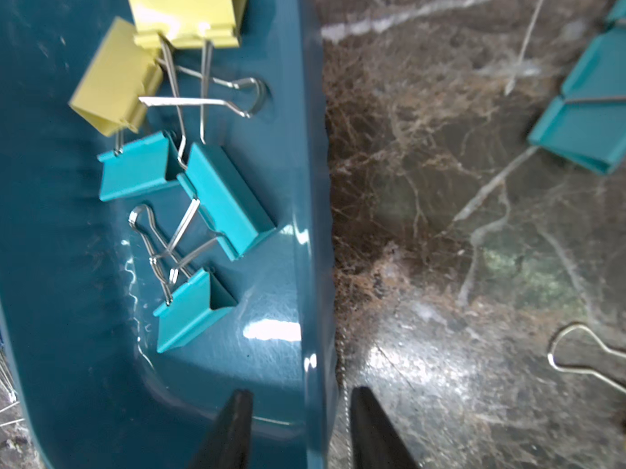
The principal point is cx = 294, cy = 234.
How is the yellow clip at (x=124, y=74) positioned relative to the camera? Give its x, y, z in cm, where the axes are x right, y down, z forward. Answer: (-7.8, -6.9, 13.8)
